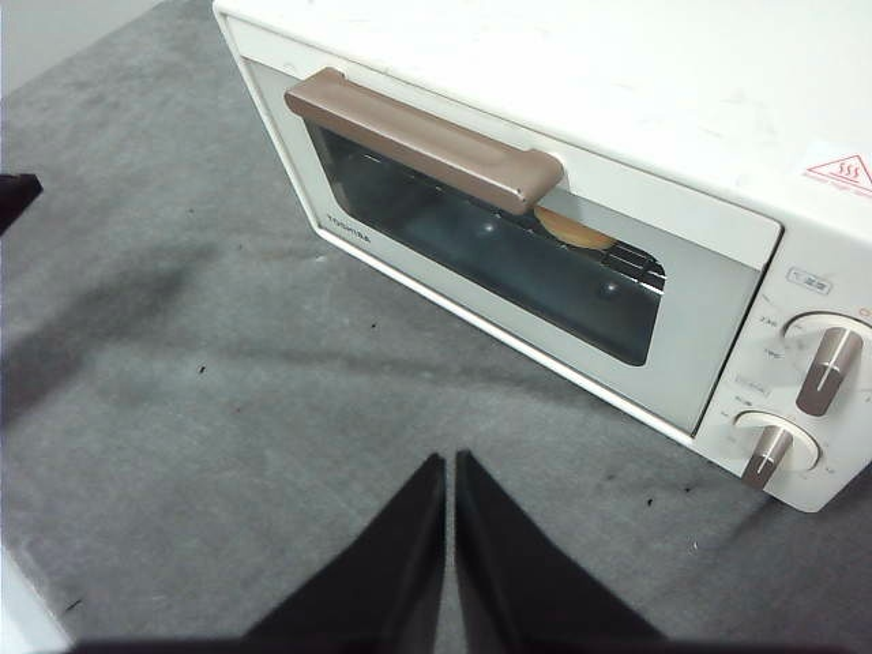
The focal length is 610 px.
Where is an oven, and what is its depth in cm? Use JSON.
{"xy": [586, 81], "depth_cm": 23.5}
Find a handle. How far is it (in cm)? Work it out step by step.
Position in the image: (421, 141)
Edge pixels: (411, 166), (432, 114)
Apparent size = sqrt((432 - 411)^2 + (166 - 114)^2) = 56 px
Actual size: about 2.5 cm
Distance from the camera = focal length * actual size / apparent size = 610 * 2.5 / 56 = 27.2 cm
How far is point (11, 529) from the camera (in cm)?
38.9
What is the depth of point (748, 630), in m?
0.302
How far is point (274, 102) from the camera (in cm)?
36.9
